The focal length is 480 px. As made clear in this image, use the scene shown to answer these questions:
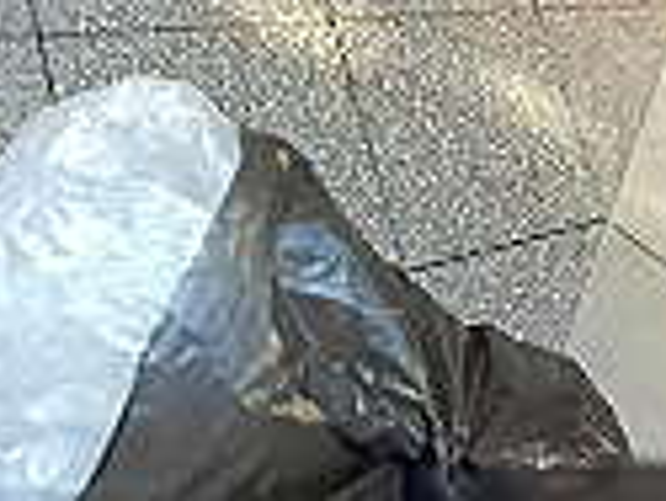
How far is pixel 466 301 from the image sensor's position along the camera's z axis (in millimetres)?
998

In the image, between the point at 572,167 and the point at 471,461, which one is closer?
the point at 471,461

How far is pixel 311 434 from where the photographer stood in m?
0.128

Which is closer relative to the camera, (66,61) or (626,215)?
(66,61)

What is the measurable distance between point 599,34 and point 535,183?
1.724 feet

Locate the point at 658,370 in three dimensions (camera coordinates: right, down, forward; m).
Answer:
(0.764, 0.282, 1.123)

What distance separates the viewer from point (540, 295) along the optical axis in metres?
1.060

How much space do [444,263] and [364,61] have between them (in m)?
0.464

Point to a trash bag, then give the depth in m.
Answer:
[348, 322], 0.135 m

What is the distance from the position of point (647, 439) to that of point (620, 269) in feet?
1.275

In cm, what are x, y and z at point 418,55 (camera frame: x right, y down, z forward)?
(19.1, -43.6, 107.9)

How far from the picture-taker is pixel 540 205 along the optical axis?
1.110 meters

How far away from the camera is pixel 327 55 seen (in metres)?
1.006

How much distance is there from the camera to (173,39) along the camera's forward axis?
35.87 inches

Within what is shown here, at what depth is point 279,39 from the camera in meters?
0.978

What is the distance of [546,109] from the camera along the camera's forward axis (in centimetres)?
117.4

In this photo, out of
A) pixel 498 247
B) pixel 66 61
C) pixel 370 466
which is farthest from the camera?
pixel 498 247

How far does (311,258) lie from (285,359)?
0.031 m
